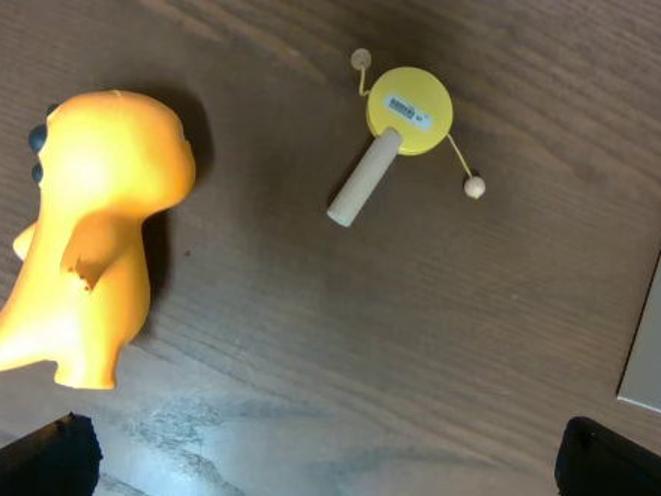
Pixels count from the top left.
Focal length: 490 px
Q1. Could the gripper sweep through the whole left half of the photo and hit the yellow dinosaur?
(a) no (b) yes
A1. (b) yes

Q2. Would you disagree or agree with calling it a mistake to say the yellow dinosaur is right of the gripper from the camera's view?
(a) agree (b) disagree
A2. (a) agree

